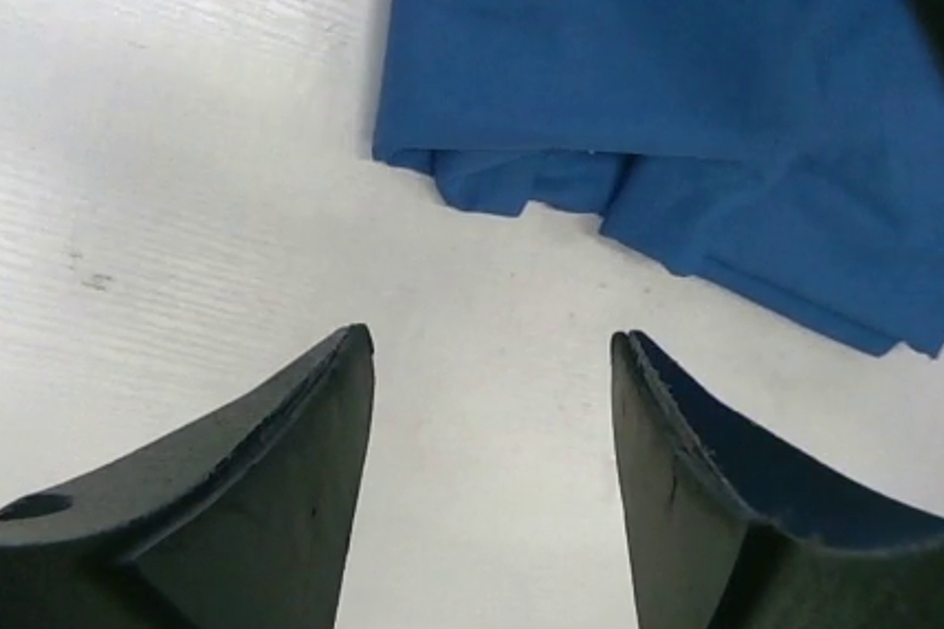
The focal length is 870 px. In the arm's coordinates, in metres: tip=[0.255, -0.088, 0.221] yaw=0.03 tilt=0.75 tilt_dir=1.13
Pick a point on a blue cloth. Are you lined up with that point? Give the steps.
Blue cloth: pixel (652, 31)
Where the gripper would land, going straight down: (310, 177)
Error right in the image ~ 0.107 m
Error up in the image ~ 0.055 m
Image right, in the arm's axes = (cos(yaw), sin(yaw)) = (cos(0.03), sin(0.03)) = (1.000, 0.030)
Image up, in the arm's axes = (-sin(yaw), cos(yaw)) = (-0.030, 1.000)
Move = error right * image right + error up * image up = 0.107 * (1.000, 0.030) + 0.055 * (-0.030, 1.000) = (0.105, 0.058) m
New position = tip + move = (0.255, -0.088) + (0.105, 0.058) = (0.360, -0.030) m
Length of the move = sqrt(0.105**2 + 0.058**2) = 0.120 m
Lined up (within 0.02 m)? 0.120 >= 0.02, so no
